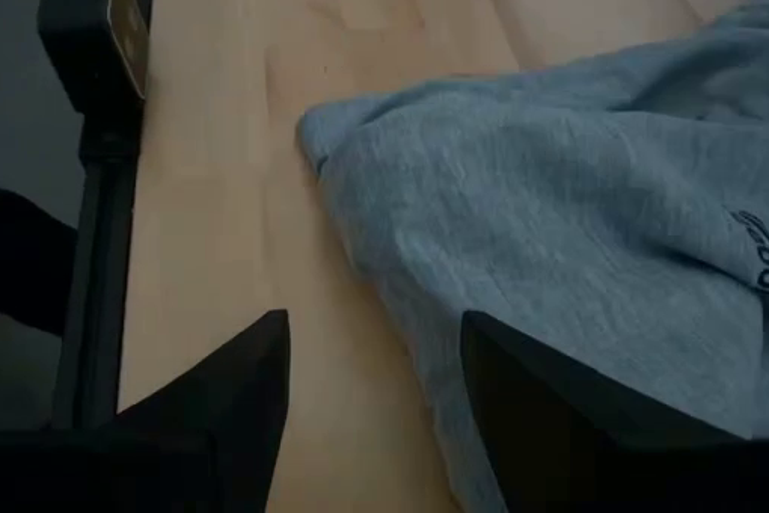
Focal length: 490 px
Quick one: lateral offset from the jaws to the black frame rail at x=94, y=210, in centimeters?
left by 10.4
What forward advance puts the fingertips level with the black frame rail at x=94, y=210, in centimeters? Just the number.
8.9
